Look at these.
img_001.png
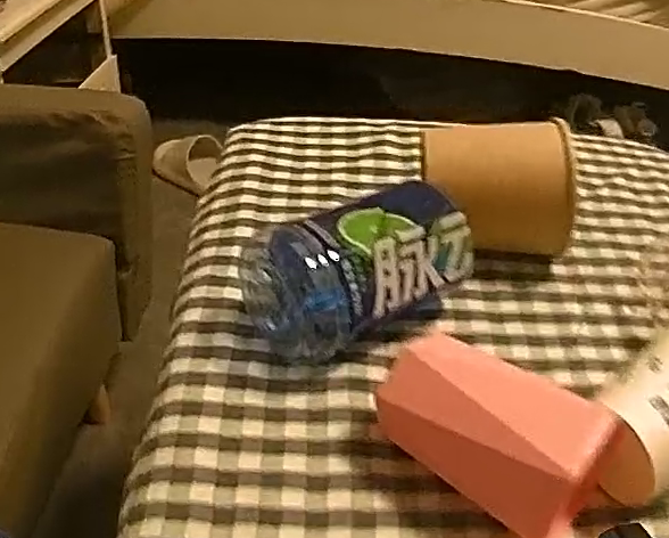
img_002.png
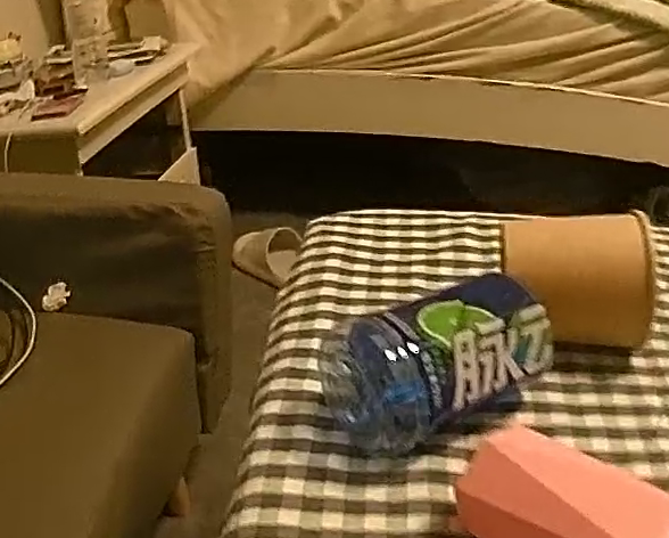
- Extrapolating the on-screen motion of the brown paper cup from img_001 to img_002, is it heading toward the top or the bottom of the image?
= the bottom
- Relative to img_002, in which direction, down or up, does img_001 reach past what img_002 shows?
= down
